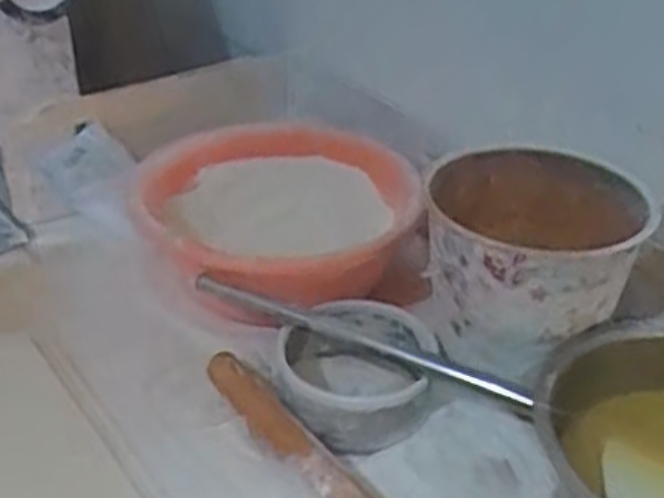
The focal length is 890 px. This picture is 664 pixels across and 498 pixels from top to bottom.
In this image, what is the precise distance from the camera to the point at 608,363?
68.6cm

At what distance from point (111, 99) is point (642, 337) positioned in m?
0.685

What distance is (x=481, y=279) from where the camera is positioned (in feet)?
2.228

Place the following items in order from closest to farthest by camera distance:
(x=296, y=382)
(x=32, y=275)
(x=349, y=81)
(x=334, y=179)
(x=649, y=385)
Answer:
1. (x=649, y=385)
2. (x=296, y=382)
3. (x=32, y=275)
4. (x=334, y=179)
5. (x=349, y=81)

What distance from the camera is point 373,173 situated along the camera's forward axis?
106.4 cm

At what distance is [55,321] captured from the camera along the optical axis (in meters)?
0.891

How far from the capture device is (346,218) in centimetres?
112.6

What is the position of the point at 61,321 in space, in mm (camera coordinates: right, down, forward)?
(-275, 74, 906)

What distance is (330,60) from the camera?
129.2 cm

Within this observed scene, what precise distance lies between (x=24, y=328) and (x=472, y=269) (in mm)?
472

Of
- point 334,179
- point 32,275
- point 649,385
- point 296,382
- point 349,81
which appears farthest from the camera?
point 349,81

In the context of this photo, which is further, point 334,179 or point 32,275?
point 334,179

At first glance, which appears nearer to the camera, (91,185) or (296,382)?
(296,382)

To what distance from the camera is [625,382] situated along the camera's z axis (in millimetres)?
679

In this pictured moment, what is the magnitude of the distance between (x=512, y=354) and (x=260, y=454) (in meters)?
0.216

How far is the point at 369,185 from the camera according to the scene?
109.5 centimetres

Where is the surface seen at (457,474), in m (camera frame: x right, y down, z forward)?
(0.097, 0.175, 0.696)

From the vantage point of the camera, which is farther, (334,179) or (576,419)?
(334,179)

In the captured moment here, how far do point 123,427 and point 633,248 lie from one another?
454mm

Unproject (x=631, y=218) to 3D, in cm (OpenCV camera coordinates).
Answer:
(23.6, -2.4, 70.9)

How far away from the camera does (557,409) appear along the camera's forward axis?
68.4 centimetres

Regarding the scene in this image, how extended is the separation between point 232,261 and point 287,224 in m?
0.309

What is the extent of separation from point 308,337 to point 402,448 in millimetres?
141
